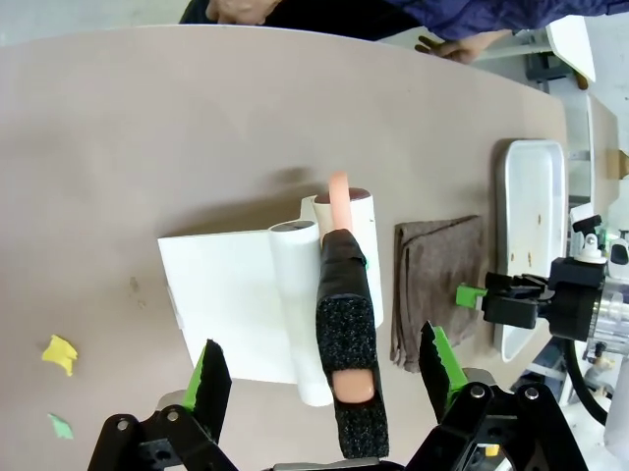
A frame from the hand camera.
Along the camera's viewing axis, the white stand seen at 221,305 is 21 centimetres out.
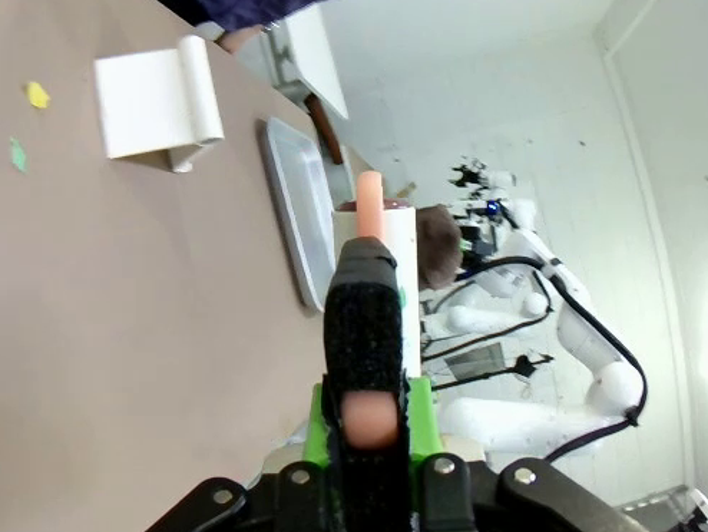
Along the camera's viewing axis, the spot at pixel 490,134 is 393 centimetres out.
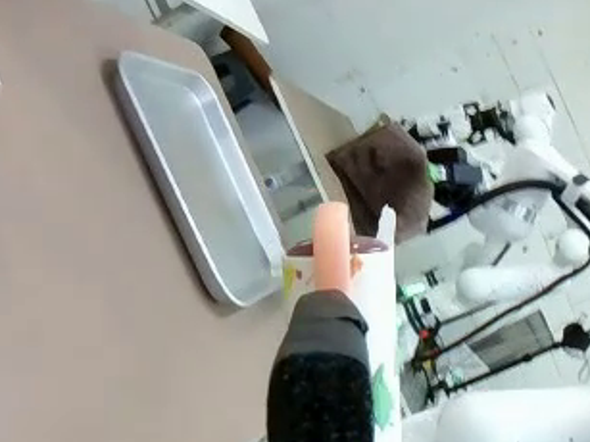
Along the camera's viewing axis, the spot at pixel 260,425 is 81 centimetres out.
